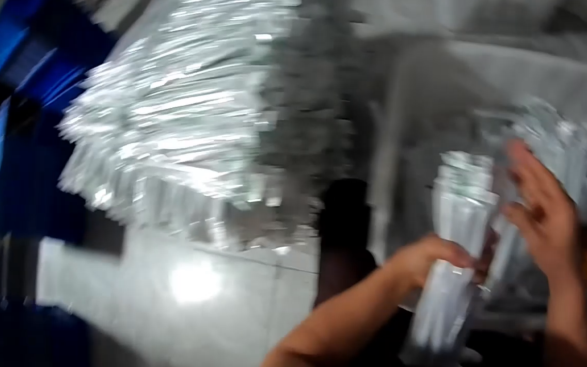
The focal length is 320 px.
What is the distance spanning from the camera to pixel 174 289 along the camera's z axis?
1.052m

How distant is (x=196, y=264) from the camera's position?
3.463 feet

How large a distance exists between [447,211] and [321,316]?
0.579 feet

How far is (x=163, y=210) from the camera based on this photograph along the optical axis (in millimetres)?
446

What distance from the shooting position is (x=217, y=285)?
0.995 metres

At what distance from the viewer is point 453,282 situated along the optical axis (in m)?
0.287

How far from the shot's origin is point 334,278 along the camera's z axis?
458 millimetres

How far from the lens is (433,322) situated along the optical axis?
1.008 feet

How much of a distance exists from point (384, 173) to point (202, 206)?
0.290m

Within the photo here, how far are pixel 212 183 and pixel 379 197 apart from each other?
26.5 centimetres

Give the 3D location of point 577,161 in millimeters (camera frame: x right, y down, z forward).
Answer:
(574, -55, 455)

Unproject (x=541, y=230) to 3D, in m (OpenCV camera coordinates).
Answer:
(0.223, 0.043, 0.222)

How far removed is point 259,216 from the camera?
0.425 meters

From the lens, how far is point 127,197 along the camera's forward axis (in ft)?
1.710

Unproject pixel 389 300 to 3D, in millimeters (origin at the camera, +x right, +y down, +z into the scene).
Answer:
(103, 131, 326)
